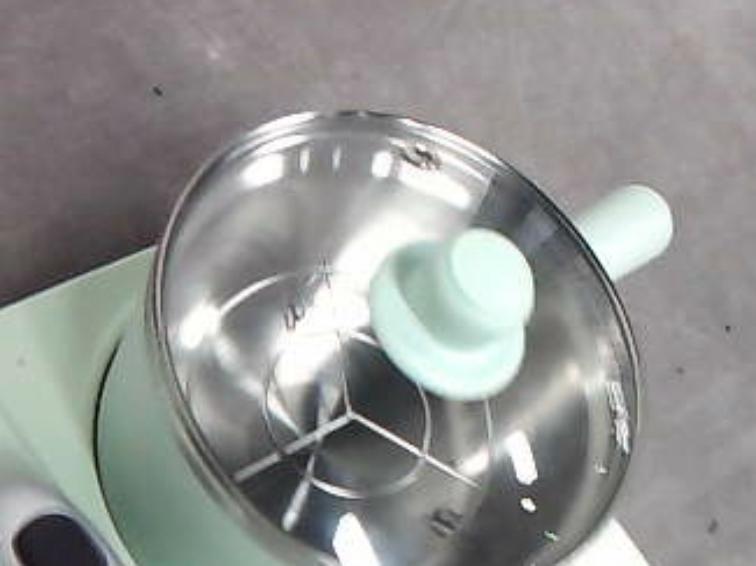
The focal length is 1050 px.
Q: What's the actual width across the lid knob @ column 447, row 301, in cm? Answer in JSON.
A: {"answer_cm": 4.4}
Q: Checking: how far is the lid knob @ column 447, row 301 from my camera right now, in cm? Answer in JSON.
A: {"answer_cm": 28.1}
